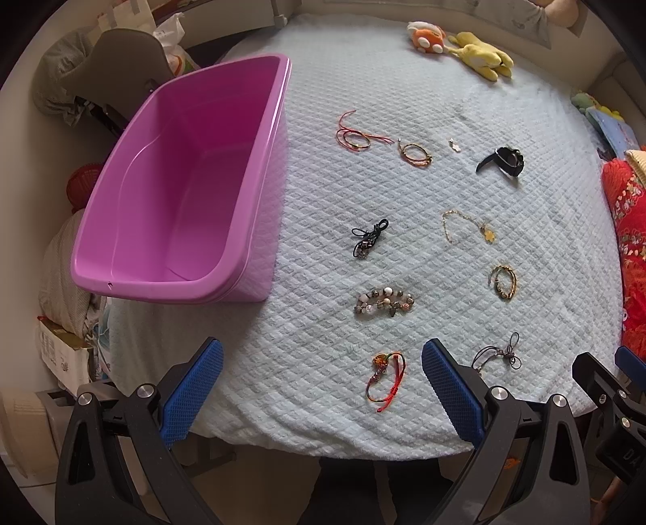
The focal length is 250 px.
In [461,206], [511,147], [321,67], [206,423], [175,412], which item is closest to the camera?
[175,412]

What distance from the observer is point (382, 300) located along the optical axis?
1.098ft

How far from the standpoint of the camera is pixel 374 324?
1.081 feet

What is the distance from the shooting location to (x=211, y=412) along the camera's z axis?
0.300 metres

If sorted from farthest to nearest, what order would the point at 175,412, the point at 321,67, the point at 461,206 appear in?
the point at 321,67
the point at 461,206
the point at 175,412

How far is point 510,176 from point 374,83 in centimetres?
38.7

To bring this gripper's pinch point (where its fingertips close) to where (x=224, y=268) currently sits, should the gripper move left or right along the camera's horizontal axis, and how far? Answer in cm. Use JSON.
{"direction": "left", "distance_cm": 6.9}

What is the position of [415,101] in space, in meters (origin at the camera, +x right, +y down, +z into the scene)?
(0.213, -0.387, 0.445)

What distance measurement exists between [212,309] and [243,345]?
0.075m

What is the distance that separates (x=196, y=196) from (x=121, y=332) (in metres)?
0.295

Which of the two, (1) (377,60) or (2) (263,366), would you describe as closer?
(2) (263,366)

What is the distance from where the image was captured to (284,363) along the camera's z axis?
0.317 metres

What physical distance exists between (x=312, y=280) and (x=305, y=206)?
122 millimetres

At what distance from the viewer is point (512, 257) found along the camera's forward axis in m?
0.338

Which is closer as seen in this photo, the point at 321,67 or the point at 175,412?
the point at 175,412

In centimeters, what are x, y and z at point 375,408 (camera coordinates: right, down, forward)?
(7.0, 18.6, 29.3)

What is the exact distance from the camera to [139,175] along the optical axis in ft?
0.944

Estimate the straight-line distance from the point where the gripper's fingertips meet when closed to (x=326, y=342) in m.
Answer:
0.204

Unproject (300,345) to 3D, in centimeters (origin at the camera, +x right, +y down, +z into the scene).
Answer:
(-3.1, 10.1, 32.3)

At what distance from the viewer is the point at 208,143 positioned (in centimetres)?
41.5

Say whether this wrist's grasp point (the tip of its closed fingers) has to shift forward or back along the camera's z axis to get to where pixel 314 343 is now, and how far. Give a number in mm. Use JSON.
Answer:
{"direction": "forward", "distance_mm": 194}

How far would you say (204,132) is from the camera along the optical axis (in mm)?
387

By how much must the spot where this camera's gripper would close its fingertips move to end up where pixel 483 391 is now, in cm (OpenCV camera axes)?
(5.9, 1.0, -6.1)

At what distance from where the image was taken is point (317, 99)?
461mm

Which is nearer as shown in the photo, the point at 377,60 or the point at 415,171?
the point at 415,171

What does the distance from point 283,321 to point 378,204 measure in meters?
0.230

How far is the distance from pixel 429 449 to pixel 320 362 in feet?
0.723
